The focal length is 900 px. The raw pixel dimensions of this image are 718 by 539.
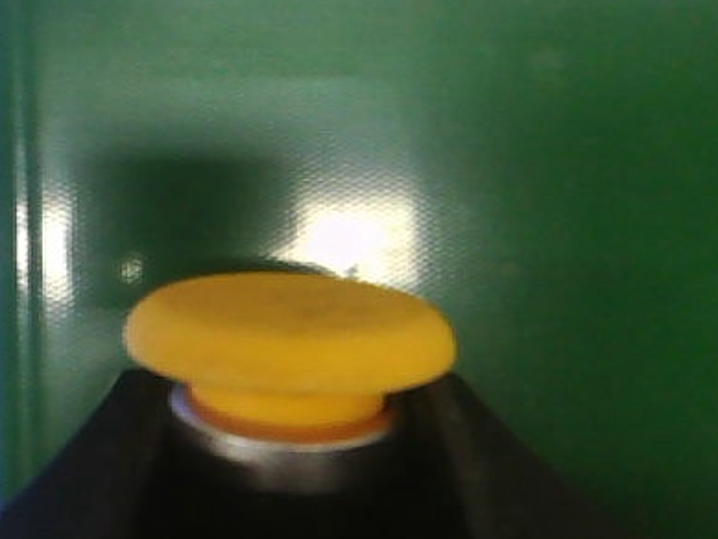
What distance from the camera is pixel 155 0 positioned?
0.493 feet

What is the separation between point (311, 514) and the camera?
0.108 m

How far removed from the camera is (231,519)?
10.8 centimetres

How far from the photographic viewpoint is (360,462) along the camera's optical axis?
0.355ft

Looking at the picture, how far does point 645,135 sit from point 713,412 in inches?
1.99

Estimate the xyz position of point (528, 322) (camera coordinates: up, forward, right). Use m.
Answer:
(-0.009, 0.163, 0.030)

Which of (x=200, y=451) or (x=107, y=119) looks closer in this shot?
(x=200, y=451)

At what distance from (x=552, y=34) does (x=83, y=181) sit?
0.086 metres

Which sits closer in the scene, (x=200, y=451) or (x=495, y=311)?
(x=200, y=451)

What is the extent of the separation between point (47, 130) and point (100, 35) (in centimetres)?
1.8

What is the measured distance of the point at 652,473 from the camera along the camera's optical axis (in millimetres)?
167

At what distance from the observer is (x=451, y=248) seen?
160mm

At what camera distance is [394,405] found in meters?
0.116

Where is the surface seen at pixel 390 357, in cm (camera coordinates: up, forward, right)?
(-1.1, 11.3, 0.4)

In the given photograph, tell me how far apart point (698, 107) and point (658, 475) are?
2.58 inches

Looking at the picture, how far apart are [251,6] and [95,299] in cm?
5.7

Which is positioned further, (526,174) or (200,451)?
(526,174)

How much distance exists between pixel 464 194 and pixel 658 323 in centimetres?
4.2

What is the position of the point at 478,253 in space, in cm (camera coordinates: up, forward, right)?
(0.3, 16.1, 2.1)

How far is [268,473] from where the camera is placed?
0.346ft

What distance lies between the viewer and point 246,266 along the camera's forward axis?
155 mm
